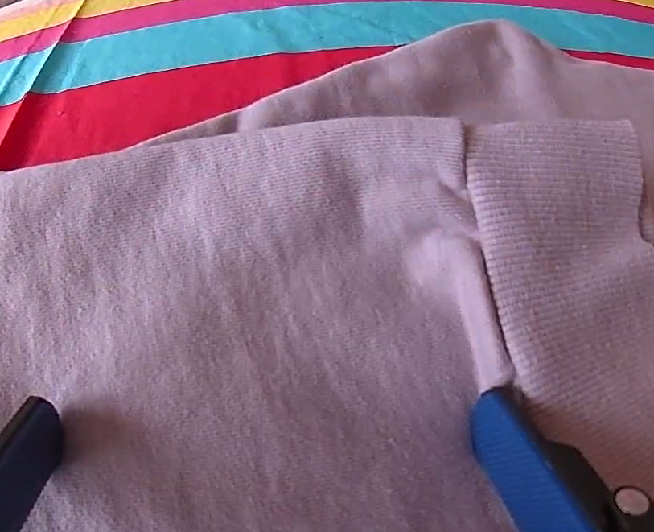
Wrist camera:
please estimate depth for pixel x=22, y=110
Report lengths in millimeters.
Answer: Measured from the camera, pixel x=22, y=110 is 216 mm away.
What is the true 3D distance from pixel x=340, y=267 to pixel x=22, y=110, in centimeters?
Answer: The Euclidean distance from pixel x=340, y=267 to pixel x=22, y=110 measures 20.4 cm.
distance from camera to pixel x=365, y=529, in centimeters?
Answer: The estimated depth of pixel x=365, y=529 from the camera is 9.5 cm.
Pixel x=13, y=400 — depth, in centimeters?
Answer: The camera is separated from pixel x=13, y=400 by 9.8 cm.
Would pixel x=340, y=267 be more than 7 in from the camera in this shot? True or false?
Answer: false
